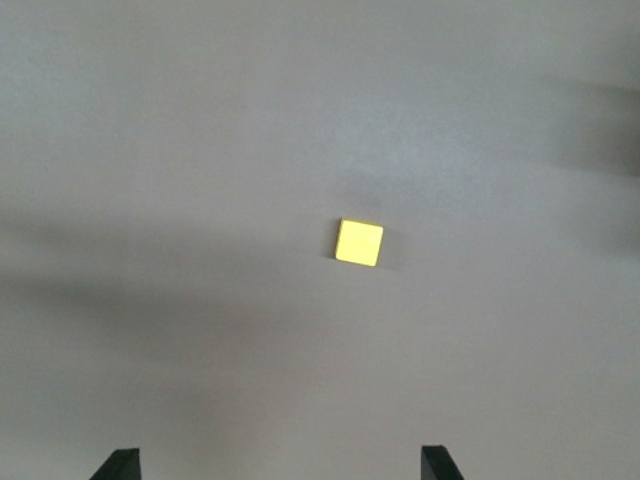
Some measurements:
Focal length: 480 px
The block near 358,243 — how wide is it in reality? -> It measures about 5 cm.
